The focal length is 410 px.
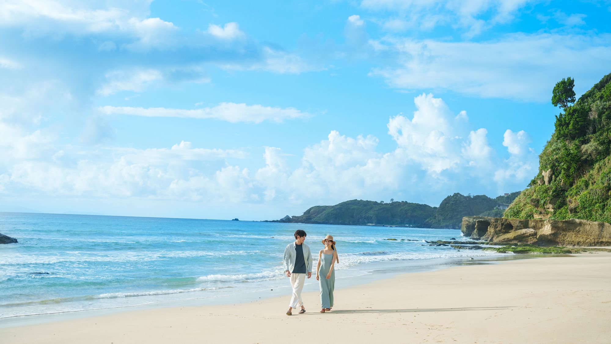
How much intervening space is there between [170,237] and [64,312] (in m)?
40.9

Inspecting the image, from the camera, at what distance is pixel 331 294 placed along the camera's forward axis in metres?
8.86

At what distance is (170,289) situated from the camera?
13789 mm

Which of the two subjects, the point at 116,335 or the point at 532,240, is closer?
the point at 116,335

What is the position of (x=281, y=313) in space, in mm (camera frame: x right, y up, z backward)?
(-512, -3028, -8742)

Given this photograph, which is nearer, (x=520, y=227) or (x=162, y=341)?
(x=162, y=341)

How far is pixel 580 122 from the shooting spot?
40438 mm

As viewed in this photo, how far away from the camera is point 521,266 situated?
62.4 ft

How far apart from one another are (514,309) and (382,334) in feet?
10.5

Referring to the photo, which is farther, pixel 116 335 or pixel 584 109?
pixel 584 109

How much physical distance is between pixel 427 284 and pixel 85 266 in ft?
50.3

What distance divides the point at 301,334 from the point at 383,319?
171 centimetres

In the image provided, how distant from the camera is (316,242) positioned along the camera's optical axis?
144 ft

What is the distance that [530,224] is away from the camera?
37.7 metres

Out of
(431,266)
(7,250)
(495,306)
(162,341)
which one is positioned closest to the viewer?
(162,341)

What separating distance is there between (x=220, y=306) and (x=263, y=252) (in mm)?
18835

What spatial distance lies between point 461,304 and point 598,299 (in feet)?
8.86

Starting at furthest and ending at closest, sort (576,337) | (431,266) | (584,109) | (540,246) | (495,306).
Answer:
1. (584,109)
2. (540,246)
3. (431,266)
4. (495,306)
5. (576,337)

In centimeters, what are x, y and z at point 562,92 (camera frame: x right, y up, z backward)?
(2997, 922, -4772)

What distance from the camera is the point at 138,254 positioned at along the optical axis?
26.8 meters

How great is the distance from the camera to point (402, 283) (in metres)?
14.3

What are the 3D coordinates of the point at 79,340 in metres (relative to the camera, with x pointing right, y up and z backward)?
(-3.93, -2.92, -7.12)

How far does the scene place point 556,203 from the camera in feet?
129
